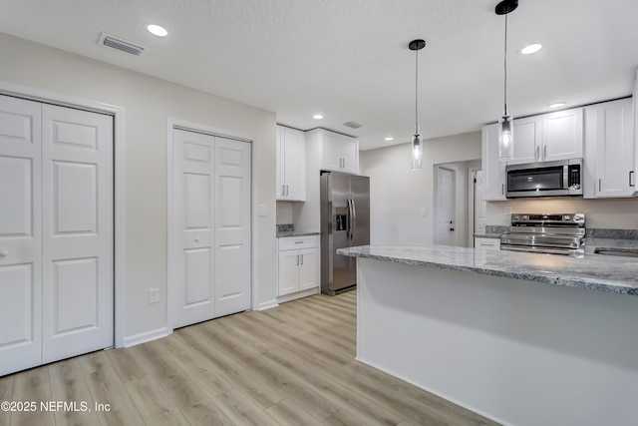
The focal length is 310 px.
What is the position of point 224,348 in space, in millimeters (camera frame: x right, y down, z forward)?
(-816, 1174, 2645)

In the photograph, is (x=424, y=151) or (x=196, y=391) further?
(x=424, y=151)

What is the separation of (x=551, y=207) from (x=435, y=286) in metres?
3.10

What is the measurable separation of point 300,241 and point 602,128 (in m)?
3.78

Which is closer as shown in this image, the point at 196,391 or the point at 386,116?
the point at 196,391

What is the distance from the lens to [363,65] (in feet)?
8.61

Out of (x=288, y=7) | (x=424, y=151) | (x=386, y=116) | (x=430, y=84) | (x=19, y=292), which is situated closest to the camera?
(x=288, y=7)

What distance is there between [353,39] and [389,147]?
3683 mm

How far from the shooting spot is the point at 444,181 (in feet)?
18.2

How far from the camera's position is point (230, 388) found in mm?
2051

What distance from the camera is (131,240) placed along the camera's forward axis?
2.72m

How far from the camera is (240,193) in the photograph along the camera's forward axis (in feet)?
11.7

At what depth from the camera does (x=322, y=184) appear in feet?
14.6

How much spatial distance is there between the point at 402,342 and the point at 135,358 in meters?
2.11

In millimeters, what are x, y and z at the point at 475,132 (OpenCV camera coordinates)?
(2401, -1243, 4699)

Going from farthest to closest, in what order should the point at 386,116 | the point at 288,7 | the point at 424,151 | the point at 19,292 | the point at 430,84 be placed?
the point at 424,151 > the point at 386,116 > the point at 430,84 > the point at 19,292 > the point at 288,7

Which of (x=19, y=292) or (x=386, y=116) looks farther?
(x=386, y=116)

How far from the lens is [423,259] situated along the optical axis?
1.79 meters

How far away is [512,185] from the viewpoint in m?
3.95

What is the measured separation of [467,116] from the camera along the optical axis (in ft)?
13.0

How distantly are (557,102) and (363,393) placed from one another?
3688 mm

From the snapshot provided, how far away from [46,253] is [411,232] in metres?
4.86

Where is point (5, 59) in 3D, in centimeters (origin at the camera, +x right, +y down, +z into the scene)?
(-225, -110, 219)
